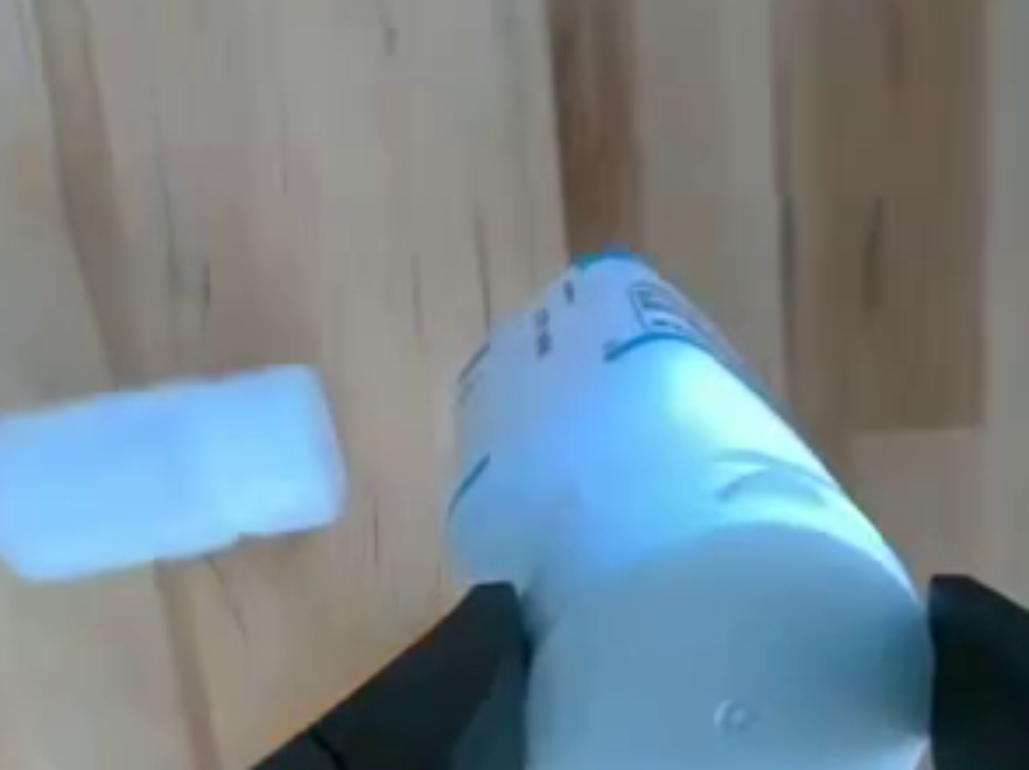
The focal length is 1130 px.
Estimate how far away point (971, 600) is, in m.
0.10
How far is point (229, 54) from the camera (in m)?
0.22
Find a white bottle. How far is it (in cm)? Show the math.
Pixel: (138, 474)
Edge pixels: (143, 390), (174, 559)
Span in the image = sqrt((174 - 143)**2 + (559 - 390)**2) = 172 px
Physical span ~ 3.6 cm
Depth = focal length * physical span / span in the image = 1130 * 3.6 / 172 = 23.7 cm
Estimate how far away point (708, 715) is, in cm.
9.8
